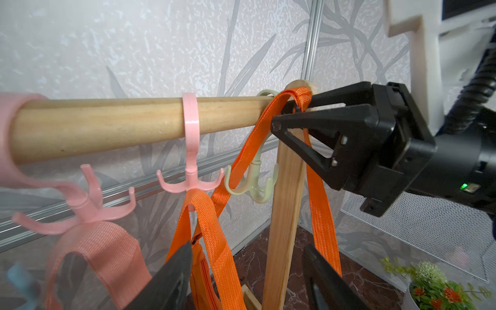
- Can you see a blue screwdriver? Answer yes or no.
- No.
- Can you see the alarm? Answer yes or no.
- No.
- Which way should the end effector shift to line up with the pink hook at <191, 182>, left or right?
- Left.
